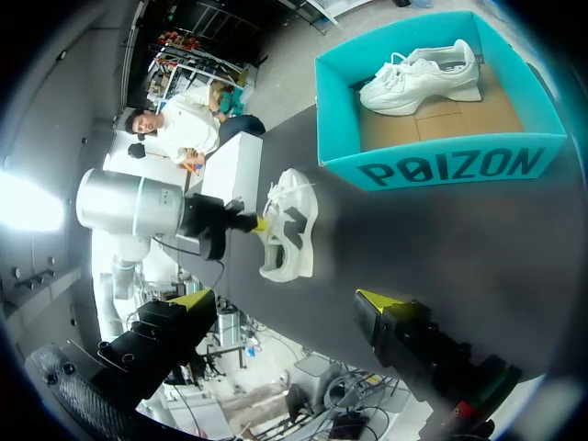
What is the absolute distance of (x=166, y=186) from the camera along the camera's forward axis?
10.60 inches

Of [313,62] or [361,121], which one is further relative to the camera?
[313,62]

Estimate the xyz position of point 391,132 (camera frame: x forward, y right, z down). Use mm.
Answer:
(334, 220, -190)

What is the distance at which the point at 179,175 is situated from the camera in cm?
426.0

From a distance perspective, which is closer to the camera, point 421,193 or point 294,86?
point 421,193

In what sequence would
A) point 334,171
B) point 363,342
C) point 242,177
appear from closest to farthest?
point 334,171 < point 363,342 < point 242,177

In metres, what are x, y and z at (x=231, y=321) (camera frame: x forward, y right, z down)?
(1.929, -0.625, 1.106)

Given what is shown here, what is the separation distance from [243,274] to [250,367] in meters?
2.054

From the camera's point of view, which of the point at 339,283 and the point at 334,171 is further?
the point at 339,283

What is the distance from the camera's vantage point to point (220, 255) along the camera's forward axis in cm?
32.8

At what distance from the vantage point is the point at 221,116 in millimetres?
1305

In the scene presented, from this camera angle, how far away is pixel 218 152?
81.5cm

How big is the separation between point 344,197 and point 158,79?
397.4 centimetres

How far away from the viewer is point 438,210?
26.6 centimetres

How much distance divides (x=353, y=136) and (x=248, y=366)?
262.2 centimetres

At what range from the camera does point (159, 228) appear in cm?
26.0

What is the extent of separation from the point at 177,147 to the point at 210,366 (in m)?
3.343

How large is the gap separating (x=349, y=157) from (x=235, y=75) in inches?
143.35

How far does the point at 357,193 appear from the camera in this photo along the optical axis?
398 millimetres

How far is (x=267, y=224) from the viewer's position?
0.441 m

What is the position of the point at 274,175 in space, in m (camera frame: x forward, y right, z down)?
(0.626, -0.044, -0.158)

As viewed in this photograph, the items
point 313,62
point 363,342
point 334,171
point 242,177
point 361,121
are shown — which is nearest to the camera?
point 334,171

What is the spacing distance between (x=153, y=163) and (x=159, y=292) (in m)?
3.005
